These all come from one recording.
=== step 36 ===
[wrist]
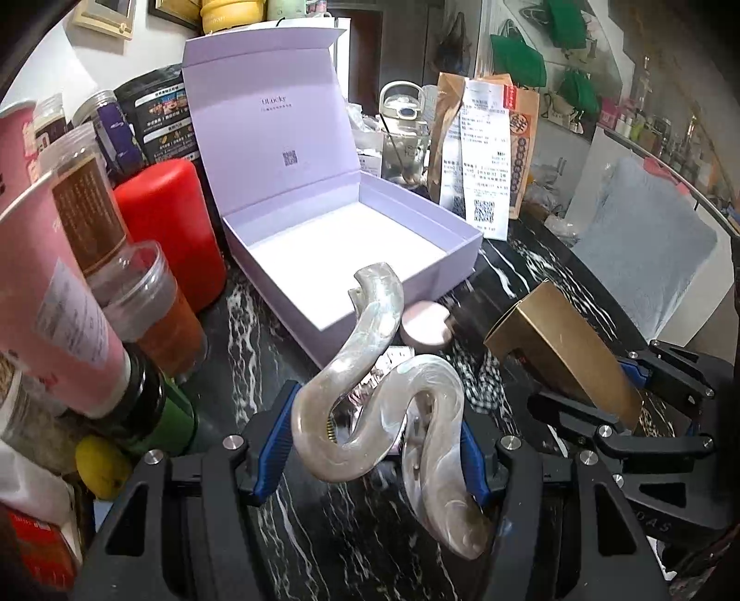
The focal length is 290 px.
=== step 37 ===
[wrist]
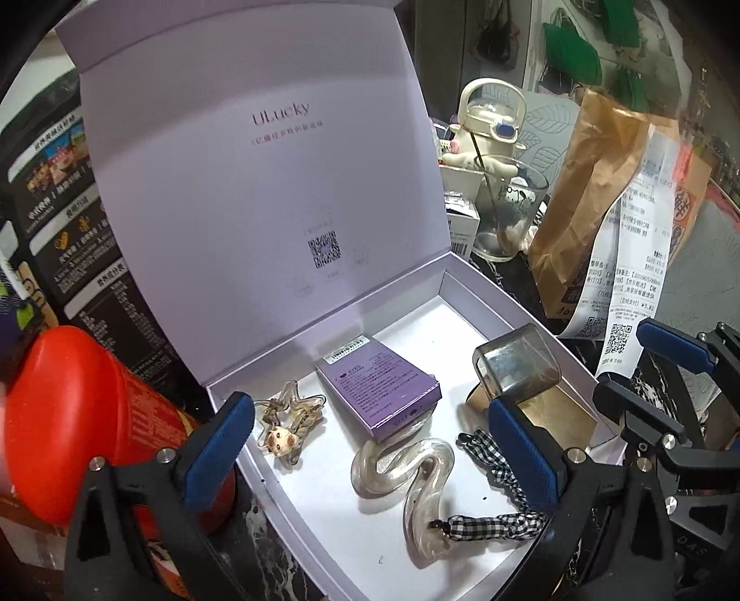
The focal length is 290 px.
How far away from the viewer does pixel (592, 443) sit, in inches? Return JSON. {"answer_in": 6.5}
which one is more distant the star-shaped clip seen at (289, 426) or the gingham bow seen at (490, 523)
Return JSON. {"answer": "star-shaped clip"}
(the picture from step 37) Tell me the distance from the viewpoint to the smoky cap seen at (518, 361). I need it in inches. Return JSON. {"answer_in": 5.9}
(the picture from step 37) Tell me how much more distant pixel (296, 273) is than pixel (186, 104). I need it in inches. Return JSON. {"answer_in": 2.9}
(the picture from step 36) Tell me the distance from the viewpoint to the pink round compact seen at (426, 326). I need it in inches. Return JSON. {"answer_in": 9.7}
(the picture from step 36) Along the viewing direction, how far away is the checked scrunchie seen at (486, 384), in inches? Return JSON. {"answer_in": 8.5}
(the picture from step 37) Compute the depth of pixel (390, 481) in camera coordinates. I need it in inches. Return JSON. {"answer_in": 5.7}
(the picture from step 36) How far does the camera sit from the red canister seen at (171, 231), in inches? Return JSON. {"answer_in": 7.8}
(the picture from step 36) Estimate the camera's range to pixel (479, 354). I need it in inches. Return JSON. {"answer_in": 9.2}
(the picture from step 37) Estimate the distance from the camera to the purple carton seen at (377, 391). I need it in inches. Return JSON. {"answer_in": 6.7}
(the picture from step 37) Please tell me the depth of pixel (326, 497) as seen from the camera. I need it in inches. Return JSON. {"answer_in": 6.5}
